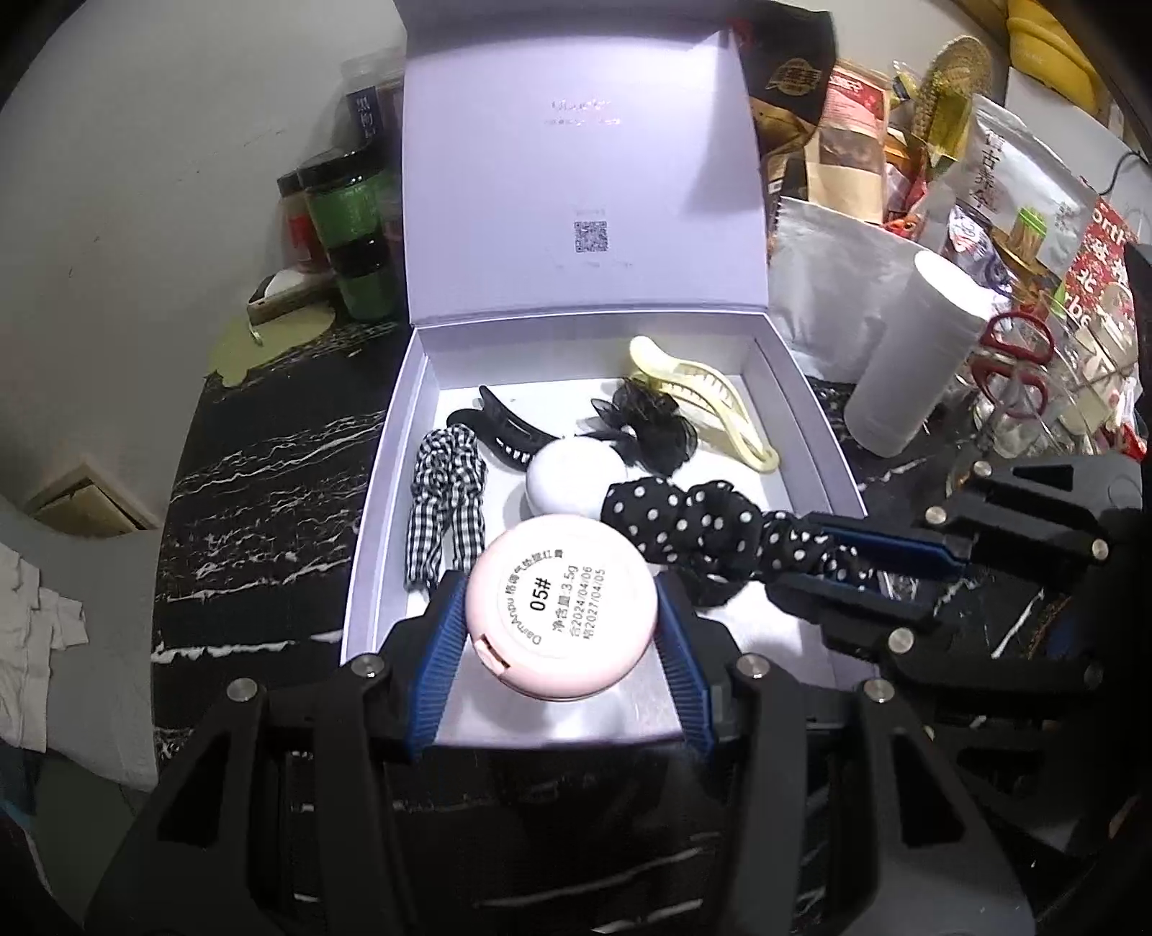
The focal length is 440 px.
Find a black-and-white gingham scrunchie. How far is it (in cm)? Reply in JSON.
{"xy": [450, 476], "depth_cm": 22.4}
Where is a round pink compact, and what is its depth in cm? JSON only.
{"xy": [561, 596], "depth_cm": 10.4}
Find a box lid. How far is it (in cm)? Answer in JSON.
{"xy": [582, 163], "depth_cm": 21.8}
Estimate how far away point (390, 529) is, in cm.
19.8
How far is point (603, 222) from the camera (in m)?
0.231
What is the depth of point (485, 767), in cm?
16.3
